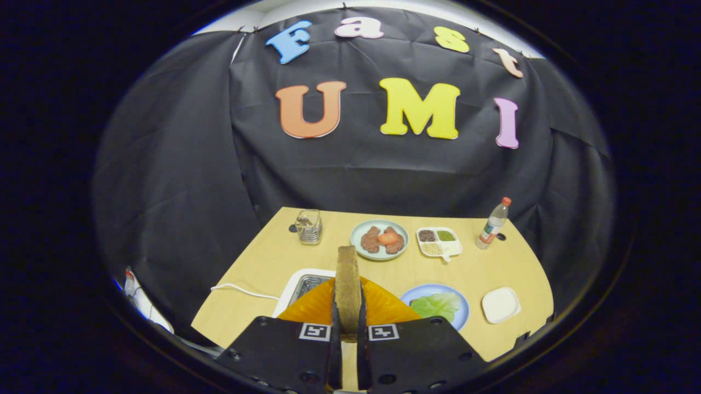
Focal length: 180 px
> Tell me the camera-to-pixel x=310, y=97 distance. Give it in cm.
~63.4cm
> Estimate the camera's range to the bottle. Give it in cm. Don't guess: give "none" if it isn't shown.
~45.0cm
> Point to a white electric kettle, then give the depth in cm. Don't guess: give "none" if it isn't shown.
none
